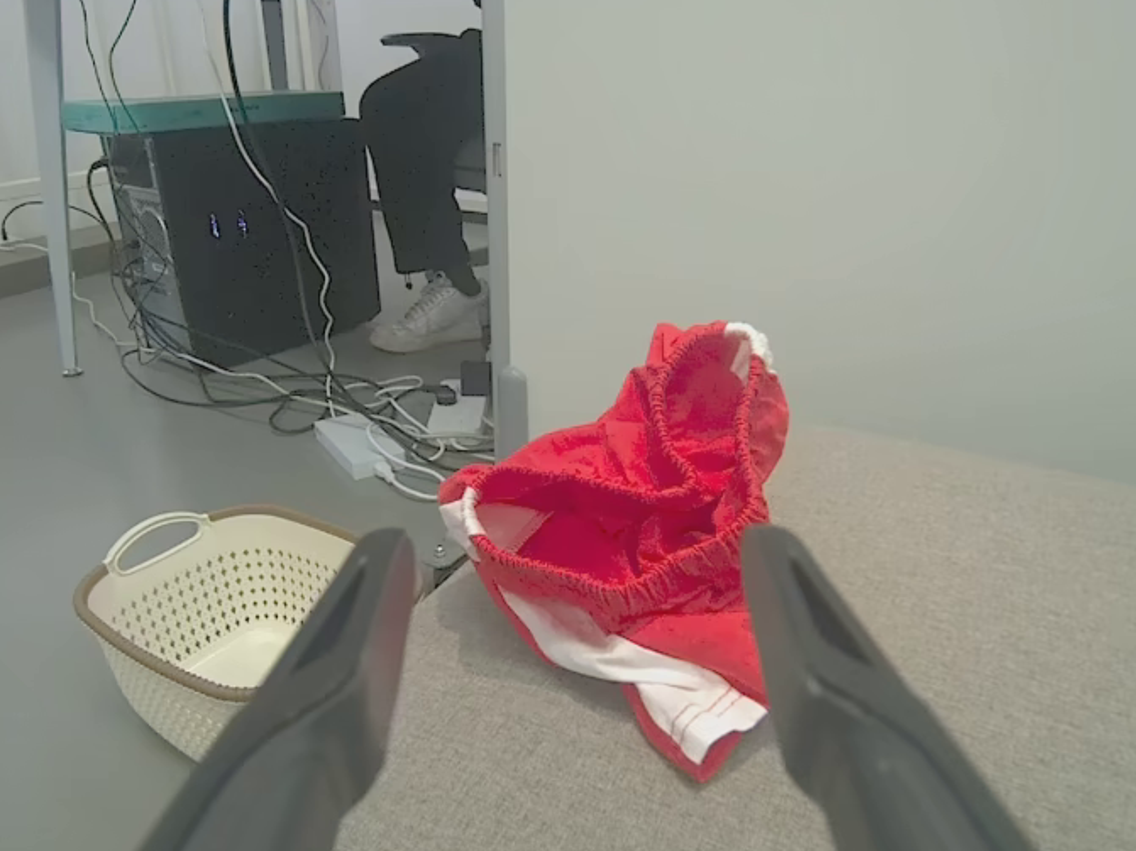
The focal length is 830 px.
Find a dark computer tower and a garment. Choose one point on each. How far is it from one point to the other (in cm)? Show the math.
Dark computer tower: pixel (224, 274), depth ≈ 170.2 cm
Garment: pixel (427, 97), depth ≈ 162.8 cm
Offset in the image plane ≈ 54.6 cm
Depth offset = 170.2 − 162.8 = 7.4 cm
Total distance = √(offset in the image plane² + depth offset²) = √(54.6² + 7.4²) = 55.1 cm
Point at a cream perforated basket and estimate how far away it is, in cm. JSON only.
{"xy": [193, 613], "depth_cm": 89.6}
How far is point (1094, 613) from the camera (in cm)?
37.7
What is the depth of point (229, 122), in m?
1.58
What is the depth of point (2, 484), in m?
1.32
